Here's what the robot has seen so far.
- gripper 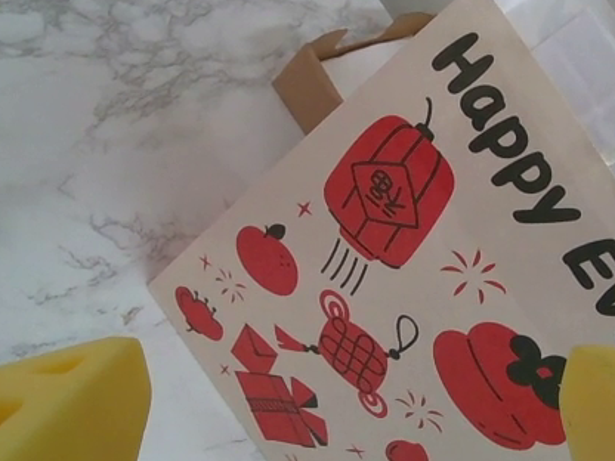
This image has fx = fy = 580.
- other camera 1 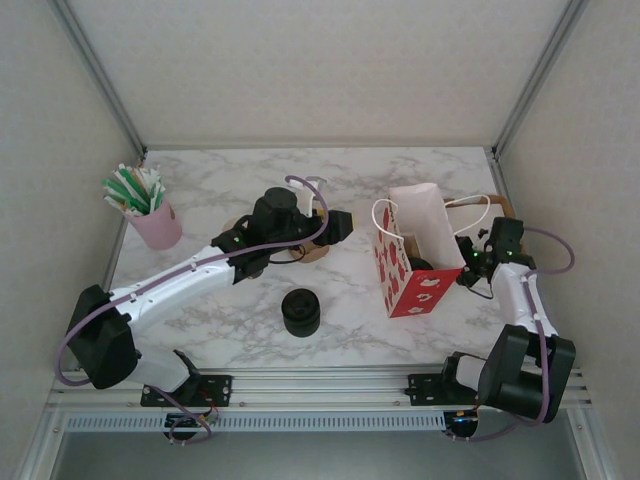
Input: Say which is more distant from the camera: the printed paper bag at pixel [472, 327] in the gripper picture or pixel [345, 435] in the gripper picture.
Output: Pixel [345, 435] in the gripper picture.
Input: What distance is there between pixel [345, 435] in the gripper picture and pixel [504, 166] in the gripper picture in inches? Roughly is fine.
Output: 7 inches.
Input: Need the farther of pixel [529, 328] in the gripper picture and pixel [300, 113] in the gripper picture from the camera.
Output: Pixel [300, 113] in the gripper picture.
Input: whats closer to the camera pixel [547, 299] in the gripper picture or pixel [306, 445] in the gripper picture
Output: Pixel [547, 299] in the gripper picture.
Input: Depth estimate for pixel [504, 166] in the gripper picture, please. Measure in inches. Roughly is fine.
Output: 7 inches.
